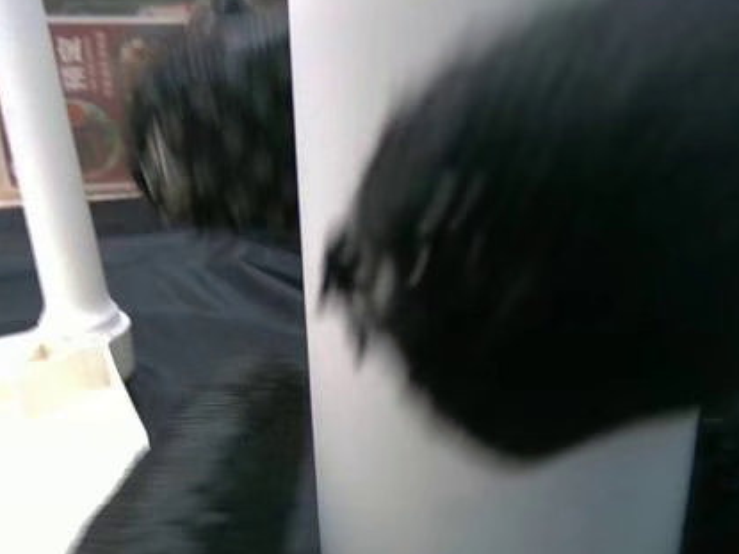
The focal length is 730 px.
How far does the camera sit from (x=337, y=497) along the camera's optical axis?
2.79 inches

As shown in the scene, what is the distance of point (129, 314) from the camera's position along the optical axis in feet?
1.960

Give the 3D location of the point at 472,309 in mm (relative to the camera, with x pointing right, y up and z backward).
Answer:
(9, -3, -62)

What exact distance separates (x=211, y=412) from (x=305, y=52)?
3.8 cm

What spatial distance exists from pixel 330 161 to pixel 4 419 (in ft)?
1.461

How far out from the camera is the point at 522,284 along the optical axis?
0.197 feet

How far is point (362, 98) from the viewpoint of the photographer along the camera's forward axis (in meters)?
0.062

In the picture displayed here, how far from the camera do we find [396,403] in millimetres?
64

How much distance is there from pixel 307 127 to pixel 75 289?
486 millimetres

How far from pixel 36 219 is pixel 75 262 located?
3.8cm

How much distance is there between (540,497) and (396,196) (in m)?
0.029

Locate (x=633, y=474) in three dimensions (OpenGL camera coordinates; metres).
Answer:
(0.023, -0.017, -0.061)

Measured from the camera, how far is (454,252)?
0.061 metres

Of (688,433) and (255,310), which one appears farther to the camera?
(255,310)

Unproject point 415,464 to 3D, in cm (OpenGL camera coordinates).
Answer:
(0.4, -1.7, -6.4)

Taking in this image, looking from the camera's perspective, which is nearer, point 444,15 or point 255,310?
point 444,15

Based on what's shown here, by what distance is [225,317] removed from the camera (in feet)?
1.929

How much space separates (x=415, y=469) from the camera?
0.064m

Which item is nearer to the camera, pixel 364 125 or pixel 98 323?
pixel 364 125

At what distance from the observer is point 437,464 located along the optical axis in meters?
0.063

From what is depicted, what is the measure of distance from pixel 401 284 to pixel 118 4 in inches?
33.80
